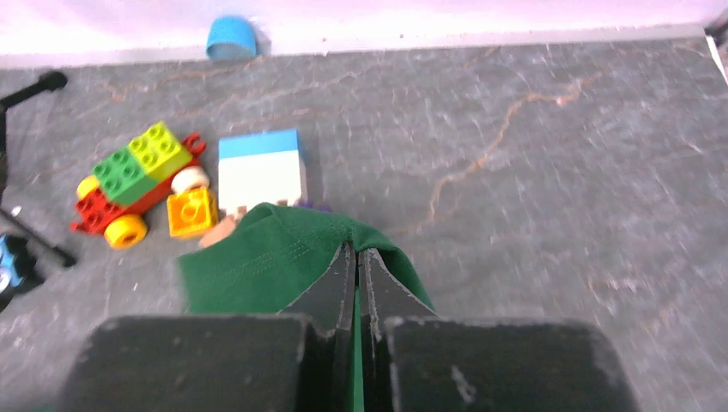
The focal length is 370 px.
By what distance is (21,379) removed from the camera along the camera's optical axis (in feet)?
0.921

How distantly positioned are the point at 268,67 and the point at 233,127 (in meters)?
0.070

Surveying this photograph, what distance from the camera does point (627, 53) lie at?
13.60 inches

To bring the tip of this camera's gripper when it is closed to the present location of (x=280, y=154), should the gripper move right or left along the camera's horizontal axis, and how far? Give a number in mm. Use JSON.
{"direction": "left", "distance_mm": 63}

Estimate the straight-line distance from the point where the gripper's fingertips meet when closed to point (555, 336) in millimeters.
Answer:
118

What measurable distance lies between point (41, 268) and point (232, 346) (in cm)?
37.5

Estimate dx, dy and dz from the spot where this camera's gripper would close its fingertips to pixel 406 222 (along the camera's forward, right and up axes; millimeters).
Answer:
(156, 38, 4)

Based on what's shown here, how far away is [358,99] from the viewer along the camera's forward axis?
0.341 meters

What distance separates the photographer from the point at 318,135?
13.07 inches

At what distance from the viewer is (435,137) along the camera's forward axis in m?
0.327

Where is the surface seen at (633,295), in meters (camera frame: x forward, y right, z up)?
(0.281, 0.208, -0.068)

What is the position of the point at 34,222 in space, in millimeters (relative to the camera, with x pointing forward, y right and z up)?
(318, -283, -13)

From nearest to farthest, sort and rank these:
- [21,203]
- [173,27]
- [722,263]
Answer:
1. [722,263]
2. [21,203]
3. [173,27]

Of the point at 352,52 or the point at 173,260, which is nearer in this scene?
the point at 173,260

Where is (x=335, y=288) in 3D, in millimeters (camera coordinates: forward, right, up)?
(95, -7, -21)

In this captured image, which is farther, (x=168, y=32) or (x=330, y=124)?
(x=168, y=32)

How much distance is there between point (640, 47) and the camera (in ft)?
1.137

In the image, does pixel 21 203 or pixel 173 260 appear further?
pixel 21 203

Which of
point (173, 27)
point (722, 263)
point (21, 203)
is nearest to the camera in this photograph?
point (722, 263)

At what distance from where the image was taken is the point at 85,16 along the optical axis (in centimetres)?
34.8

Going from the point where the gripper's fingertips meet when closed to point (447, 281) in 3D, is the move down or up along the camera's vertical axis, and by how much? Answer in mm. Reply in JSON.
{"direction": "down", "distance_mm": 42}

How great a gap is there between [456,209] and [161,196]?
24.3cm

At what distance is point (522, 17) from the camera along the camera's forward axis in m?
0.352

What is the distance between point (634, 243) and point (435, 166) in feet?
0.553

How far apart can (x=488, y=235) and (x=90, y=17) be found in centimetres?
41.7

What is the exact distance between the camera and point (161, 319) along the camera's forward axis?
0.034 metres
